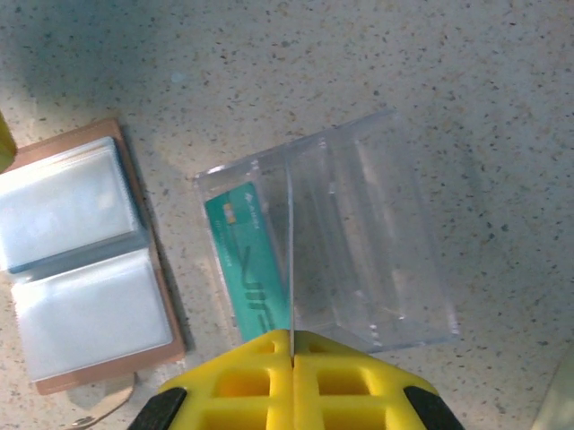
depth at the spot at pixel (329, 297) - 21.5 cm
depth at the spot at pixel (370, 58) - 20.9 cm
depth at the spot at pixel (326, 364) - 7.1 cm
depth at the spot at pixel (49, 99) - 22.8 cm
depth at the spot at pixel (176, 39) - 21.9 cm
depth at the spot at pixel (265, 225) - 17.1 cm
